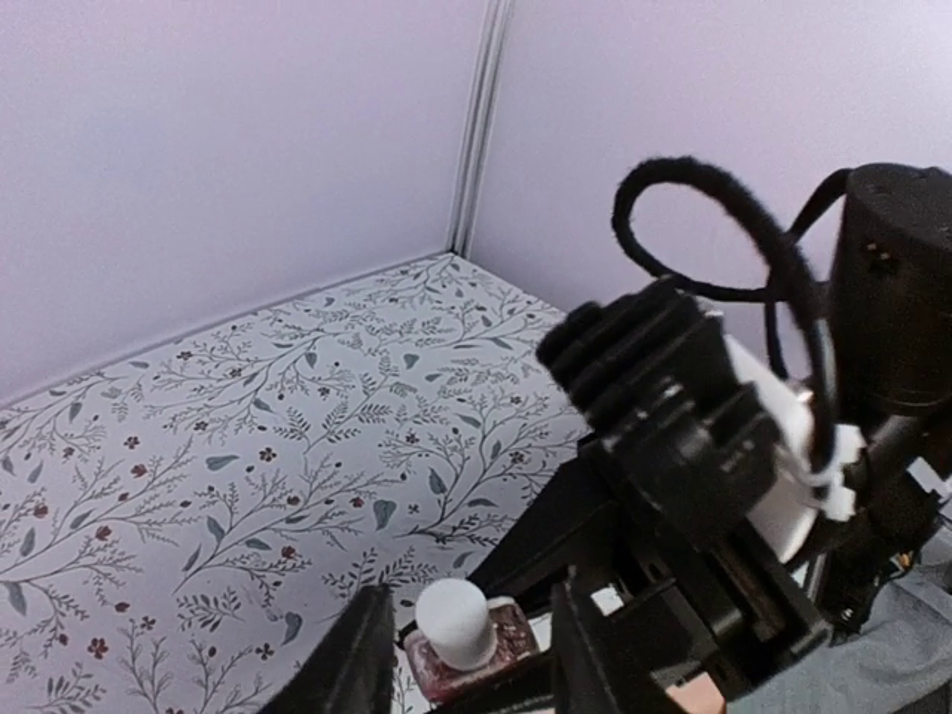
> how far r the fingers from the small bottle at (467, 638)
around 1.1 in
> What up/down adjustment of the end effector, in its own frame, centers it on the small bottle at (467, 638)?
down 1.0 in
